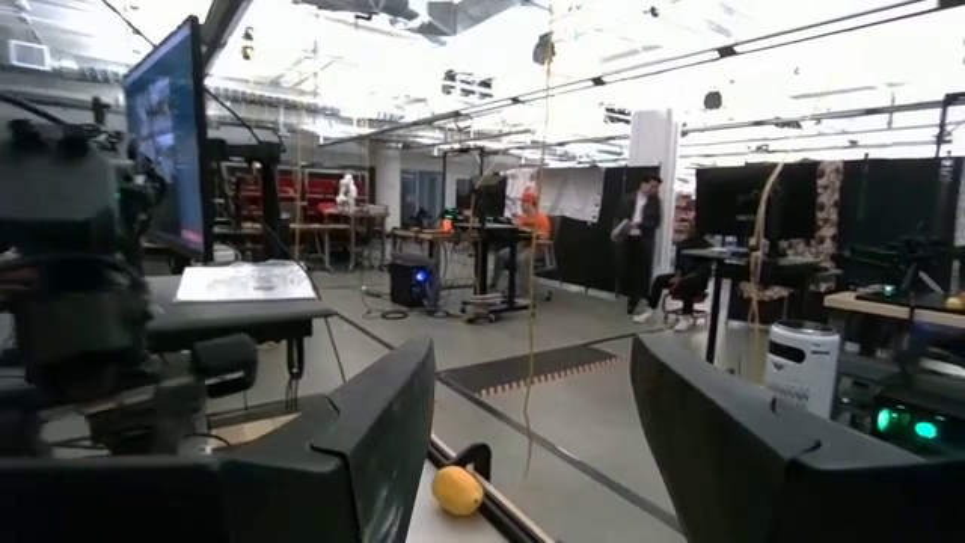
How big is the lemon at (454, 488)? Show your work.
Real span ≈ 5.6 cm
Opposite edges: (438, 472), (475, 509)
Apparent span = √((475 - 438)² + (509 - 472)²) = 52 px
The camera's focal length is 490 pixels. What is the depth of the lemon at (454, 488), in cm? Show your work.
Depth = focal length · real span / apparent span = 490 · 5.6 / 52 = 52.8 cm
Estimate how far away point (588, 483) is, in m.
2.09
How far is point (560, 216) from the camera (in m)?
5.69
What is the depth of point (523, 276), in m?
5.14
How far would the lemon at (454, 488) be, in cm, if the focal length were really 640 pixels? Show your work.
Depth = focal length · real span / apparent span = 640 · 5.6 / 52 = 68.9 cm
